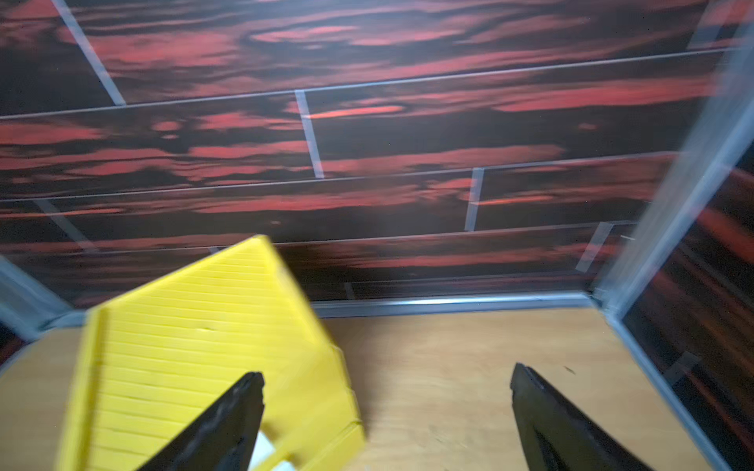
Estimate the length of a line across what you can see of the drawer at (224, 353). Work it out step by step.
Physical size ≈ 24.1 cm
Edge pixels: (78, 353), (341, 353)
Apparent size = 341 − 78 = 263 px
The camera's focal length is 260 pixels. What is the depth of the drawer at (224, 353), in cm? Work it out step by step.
Distance = focal length × physical size / apparent size = 260 × 24.1 / 263 = 23.8 cm
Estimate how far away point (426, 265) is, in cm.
48.8
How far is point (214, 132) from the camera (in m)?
0.338
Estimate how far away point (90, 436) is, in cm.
18.8
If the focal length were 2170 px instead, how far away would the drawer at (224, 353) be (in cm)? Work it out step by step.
Distance = focal length × physical size / apparent size = 2170 × 24.1 / 263 = 198.8 cm
